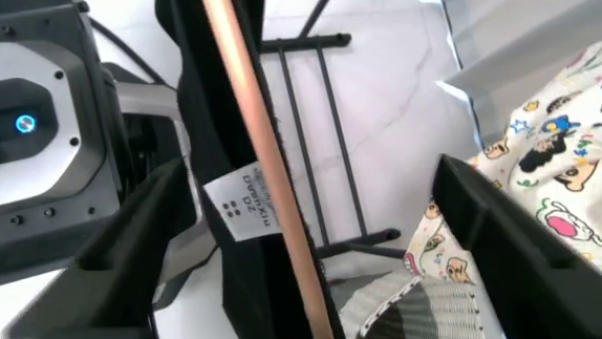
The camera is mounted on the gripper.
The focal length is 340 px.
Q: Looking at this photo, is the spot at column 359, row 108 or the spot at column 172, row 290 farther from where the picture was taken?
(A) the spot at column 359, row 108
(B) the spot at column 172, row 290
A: A
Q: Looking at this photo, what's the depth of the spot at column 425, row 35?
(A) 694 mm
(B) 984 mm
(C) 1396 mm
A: C
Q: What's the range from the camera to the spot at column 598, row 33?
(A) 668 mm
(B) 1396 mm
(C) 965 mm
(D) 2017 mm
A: C
